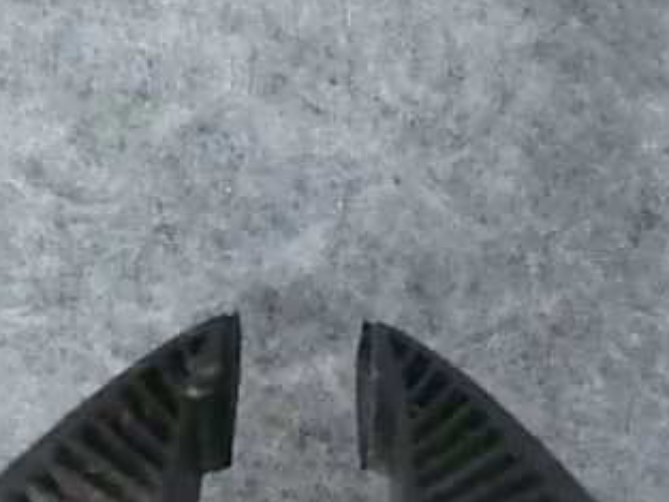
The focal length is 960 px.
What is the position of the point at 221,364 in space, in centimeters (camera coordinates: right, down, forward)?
(-1.3, 1.3, 11.5)

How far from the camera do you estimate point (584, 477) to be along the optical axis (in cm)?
14.6

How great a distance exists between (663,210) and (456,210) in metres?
0.034

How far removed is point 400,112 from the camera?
147mm

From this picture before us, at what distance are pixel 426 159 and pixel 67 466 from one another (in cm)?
7.2

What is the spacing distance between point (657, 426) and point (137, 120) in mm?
91

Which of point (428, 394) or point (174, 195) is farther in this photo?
point (174, 195)

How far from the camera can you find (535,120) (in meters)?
0.149

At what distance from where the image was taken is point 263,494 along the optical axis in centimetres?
13.8

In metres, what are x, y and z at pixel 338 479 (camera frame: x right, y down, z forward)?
(0.001, 0.033, 0.140)

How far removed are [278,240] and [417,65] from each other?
35 millimetres

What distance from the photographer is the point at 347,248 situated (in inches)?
5.64

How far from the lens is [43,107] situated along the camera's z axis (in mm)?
140

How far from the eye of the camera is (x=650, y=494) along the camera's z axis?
5.78 inches

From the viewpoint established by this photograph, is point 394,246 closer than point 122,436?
No

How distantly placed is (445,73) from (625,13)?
0.032 metres

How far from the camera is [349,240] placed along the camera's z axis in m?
0.144

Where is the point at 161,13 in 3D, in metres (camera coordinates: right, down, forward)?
(-0.026, -0.036, 0.143)

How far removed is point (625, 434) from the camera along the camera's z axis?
0.482 feet

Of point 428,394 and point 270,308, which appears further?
point 270,308
